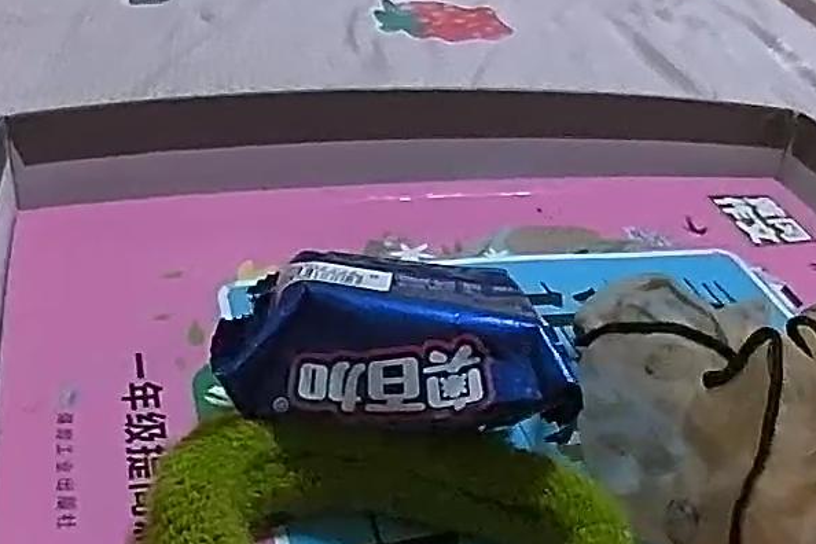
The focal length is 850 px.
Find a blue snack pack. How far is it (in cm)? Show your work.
Position in the image: (348, 340)
Endpoints: (214, 329), (572, 354)
Size in the image = √((572 - 214)² + (354 - 329)²) = 359 px
True size ≈ 6.4 cm
Distance from the camera = focal length × true size / size in the image = 850 × 6.4 / 359 = 15.2 cm
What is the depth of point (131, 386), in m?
0.192
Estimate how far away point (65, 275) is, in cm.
22.1
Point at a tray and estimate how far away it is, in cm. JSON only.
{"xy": [111, 227], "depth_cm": 23.8}
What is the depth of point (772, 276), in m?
0.251
